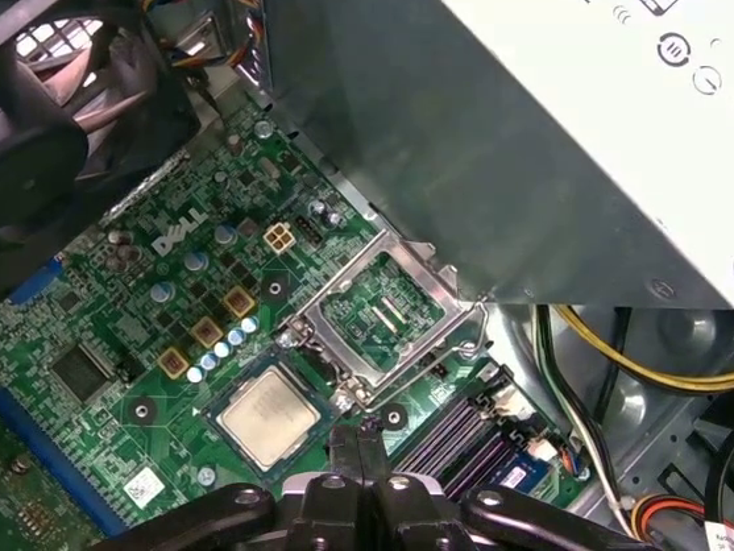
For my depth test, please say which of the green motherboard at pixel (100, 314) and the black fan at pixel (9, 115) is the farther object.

The green motherboard

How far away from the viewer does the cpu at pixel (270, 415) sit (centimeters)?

21.5 centimeters

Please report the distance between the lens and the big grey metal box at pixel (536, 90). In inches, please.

3.7 inches

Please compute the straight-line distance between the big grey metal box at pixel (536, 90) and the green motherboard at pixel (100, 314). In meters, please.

0.192 meters

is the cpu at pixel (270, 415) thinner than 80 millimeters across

Yes

